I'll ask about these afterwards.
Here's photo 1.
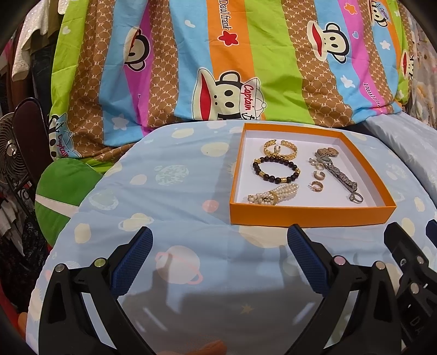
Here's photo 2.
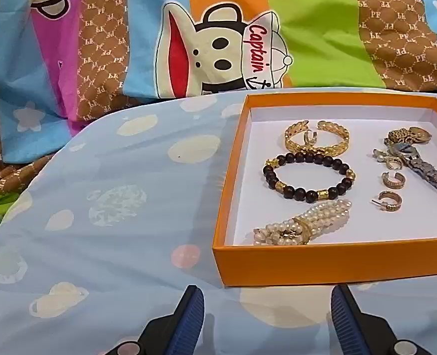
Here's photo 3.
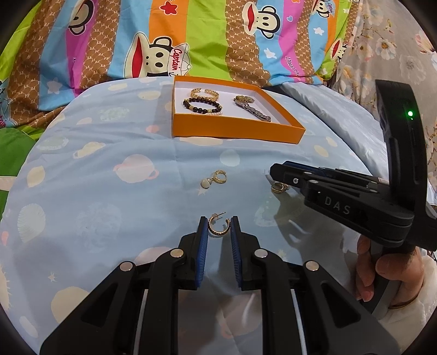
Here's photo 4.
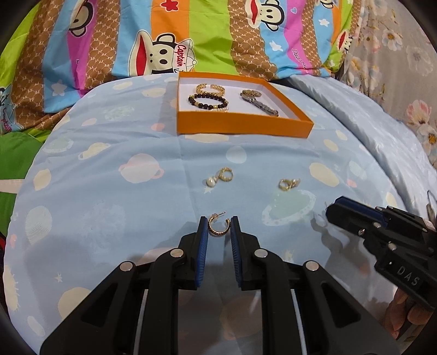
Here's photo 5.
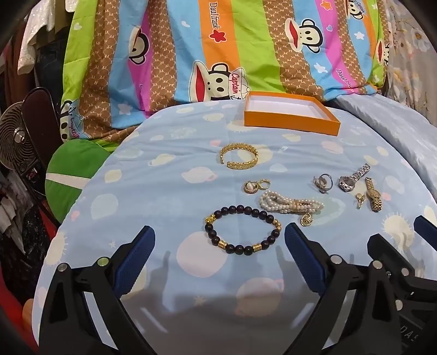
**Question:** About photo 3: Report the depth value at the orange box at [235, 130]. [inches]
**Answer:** 8.5

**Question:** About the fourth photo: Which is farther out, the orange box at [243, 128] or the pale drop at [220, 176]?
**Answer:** orange box

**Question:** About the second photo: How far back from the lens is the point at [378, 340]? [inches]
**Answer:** 2.7

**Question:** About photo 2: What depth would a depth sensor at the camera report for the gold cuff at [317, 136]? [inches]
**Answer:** 10.9

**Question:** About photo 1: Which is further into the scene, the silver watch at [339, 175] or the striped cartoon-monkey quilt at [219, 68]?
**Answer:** striped cartoon-monkey quilt

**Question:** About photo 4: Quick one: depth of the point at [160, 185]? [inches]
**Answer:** 5.9

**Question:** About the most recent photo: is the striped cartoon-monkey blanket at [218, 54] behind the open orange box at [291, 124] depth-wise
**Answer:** yes

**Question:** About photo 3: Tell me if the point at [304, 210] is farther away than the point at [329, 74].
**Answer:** no

